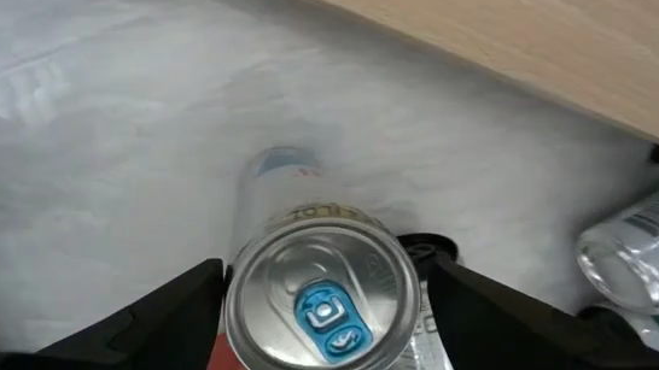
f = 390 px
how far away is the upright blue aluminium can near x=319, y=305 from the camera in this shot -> around 4.2 inches
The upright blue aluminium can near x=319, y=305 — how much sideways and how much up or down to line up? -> 0.1 inches to the left; 0.3 inches down
